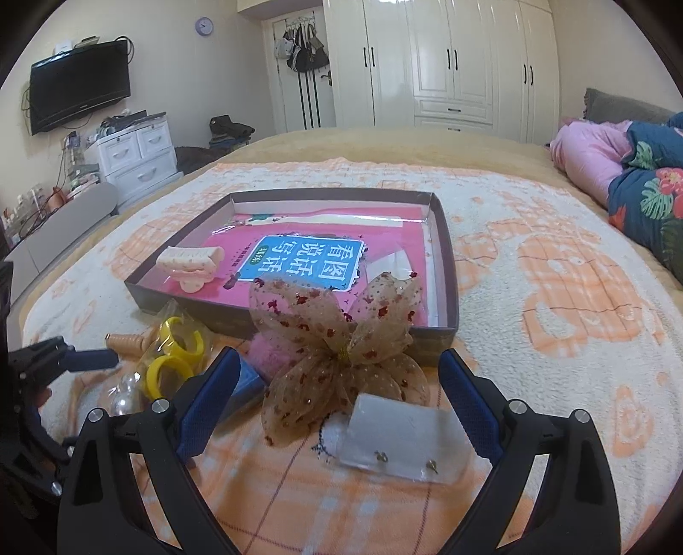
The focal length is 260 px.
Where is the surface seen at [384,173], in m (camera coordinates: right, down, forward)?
(0.088, -0.210, 0.477)

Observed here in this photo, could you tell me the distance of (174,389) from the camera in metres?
0.134

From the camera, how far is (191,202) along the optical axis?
1.588ft

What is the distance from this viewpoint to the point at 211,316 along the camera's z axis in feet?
0.601

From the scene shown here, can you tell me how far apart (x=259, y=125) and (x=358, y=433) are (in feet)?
11.039

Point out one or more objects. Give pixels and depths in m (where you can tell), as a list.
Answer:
- shallow grey box (448, 265): 0.195 m
- bag (175, 354): 0.140 m
- wall TV (79, 96)
- beige mesh bow (337, 341)

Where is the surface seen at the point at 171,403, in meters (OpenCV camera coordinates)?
(-0.055, 0.040, 0.066)

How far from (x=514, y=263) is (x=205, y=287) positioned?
0.325 meters

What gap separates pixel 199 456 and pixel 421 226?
0.319 meters

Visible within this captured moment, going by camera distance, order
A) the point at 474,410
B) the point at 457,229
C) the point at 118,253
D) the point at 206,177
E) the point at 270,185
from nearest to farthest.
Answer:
the point at 474,410
the point at 457,229
the point at 118,253
the point at 270,185
the point at 206,177

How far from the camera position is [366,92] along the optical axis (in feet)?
6.836

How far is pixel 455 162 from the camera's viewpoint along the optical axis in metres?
0.595

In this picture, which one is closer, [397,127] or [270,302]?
[270,302]

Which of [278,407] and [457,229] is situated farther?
[457,229]

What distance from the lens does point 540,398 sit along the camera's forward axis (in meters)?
0.118

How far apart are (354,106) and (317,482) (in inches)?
110.42

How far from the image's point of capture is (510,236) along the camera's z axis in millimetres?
273

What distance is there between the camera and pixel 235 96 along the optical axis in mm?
2139
